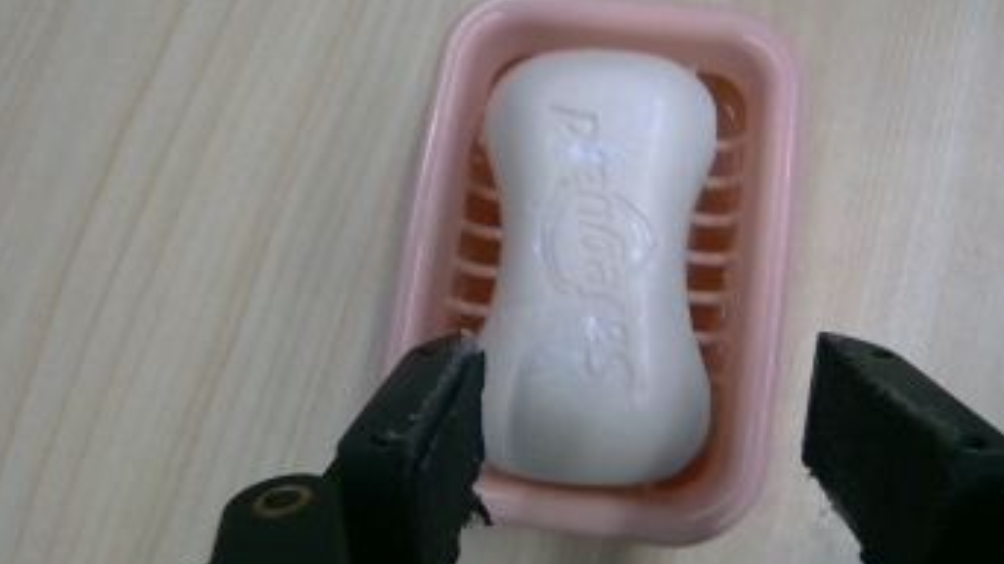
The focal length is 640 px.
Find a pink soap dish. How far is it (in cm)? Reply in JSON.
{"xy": [679, 509], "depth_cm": 13.2}
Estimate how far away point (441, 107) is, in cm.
14.7
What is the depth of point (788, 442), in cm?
16.4
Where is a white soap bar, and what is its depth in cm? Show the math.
Position in the image: (600, 116)
Edge pixels: (595, 483), (601, 51)
Size in pixels = √((601 − 595)² + (483 − 51)²) = 432 px
Actual size ≈ 8.9 cm
Distance = focal length × actual size ÷ size in pixels = 640 × 8.9 ÷ 432 = 13.2 cm
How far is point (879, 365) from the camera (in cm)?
8.9
